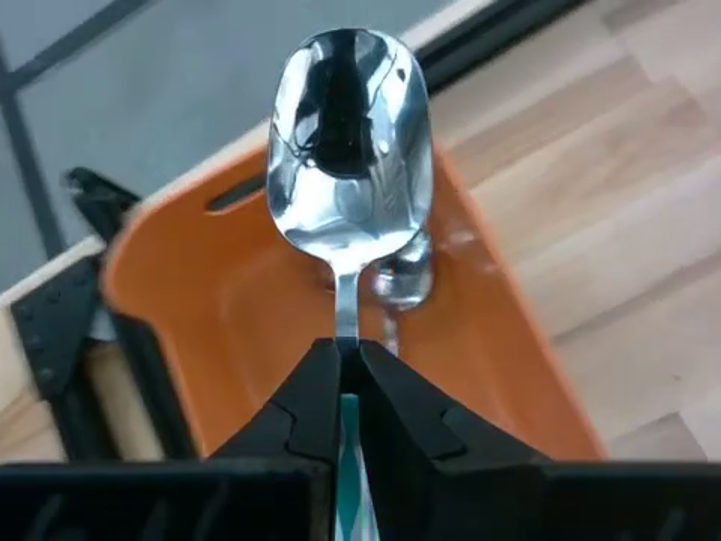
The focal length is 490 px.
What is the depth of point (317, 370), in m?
0.09
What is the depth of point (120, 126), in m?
1.31
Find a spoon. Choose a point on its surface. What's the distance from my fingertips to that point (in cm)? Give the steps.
Where the fingertips would meet: pixel (348, 360), depth ≈ 11.0 cm
Spoon: pixel (350, 140), depth ≈ 10.6 cm
Ahead = object depth - fingertip depth = 10.6 - 11.0 = -0.4 cm
Right of the fingertips ≈ 0.0 cm
Down from the fingertips ≈ -4.8 cm
Total distance = √(ahead² + right² + down²) = √((-0.4)² + 0.0² + (-4.8)²) = 4.8 cm
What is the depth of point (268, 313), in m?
0.26
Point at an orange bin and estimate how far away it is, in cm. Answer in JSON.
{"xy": [206, 277], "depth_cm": 24.6}
